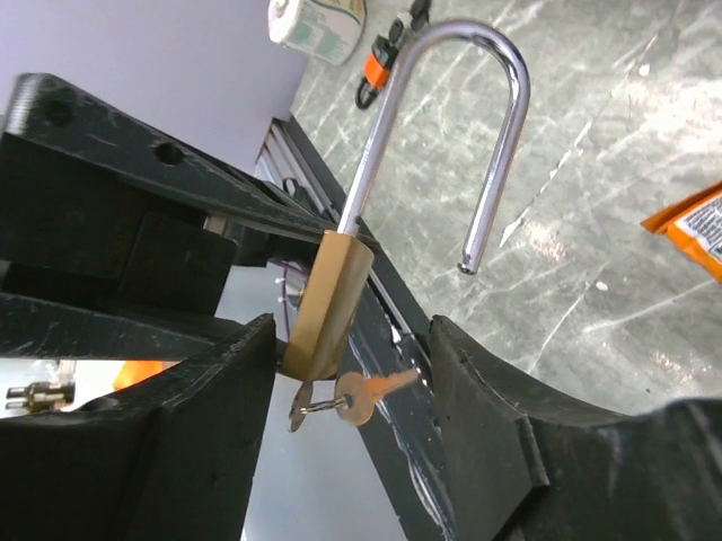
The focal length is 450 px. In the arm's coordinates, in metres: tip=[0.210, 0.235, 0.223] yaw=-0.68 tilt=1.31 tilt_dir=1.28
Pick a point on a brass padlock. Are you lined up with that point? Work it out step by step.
Brass padlock: at (342, 265)
Where the gripper would land if lowered straight down: (646, 344)
Gap right in the picture ~ 0.018 m, after correcting for the viewing angle (in raw pixels, the point is left of the landing spot)
Gap up in the picture ~ 0.014 m
Picture right, in the arm's axes = (cos(yaw), sin(yaw)) = (cos(-0.68), sin(-0.68)) = (0.778, -0.629)
Picture up, in the arm's axes = (-sin(yaw), cos(yaw)) = (0.629, 0.778)
Move = gap right * picture right + gap up * picture up = 0.018 * (0.778, -0.629) + 0.014 * (0.629, 0.778) = (0.023, 0.000) m
Goal = tip + move = (0.210, 0.235) + (0.023, 0.000) = (0.233, 0.235) m
Distance to move = sqrt(0.023**2 + 0.000**2) = 0.023 m
Lined up (within 0.02 m)? 0.023 >= 0.02, so no
